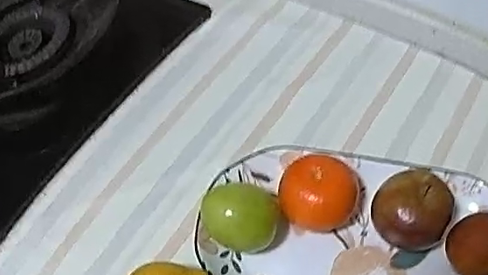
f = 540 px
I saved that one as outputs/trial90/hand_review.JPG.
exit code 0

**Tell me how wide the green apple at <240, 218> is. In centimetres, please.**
From the image, the width of the green apple at <240, 218> is estimated at 6.7 cm.

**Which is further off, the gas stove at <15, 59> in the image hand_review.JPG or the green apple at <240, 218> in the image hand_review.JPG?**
Of the gas stove at <15, 59> in the image hand_review.JPG and the green apple at <240, 218> in the image hand_review.JPG, the one farther from the camera is the gas stove.

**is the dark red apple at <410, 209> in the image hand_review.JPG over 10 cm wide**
No

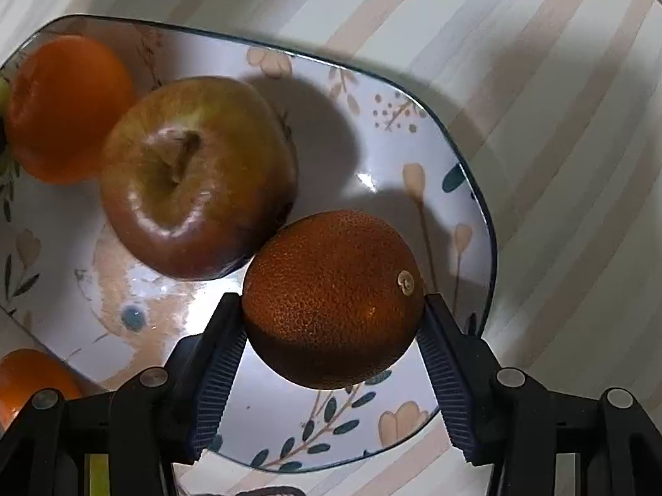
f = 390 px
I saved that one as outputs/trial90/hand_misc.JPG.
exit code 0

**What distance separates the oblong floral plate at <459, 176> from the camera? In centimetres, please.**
The camera is separated from the oblong floral plate at <459, 176> by 12.3 cm.

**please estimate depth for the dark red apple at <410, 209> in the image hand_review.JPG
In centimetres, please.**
The z-distance from the camera to the dark red apple at <410, 209> in the image hand_review.JPG is 40.4 cm.

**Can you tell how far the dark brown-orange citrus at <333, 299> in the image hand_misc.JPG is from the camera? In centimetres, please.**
The image puts the dark brown-orange citrus at <333, 299> in the image hand_misc.JPG at a depth of 9.2 cm.

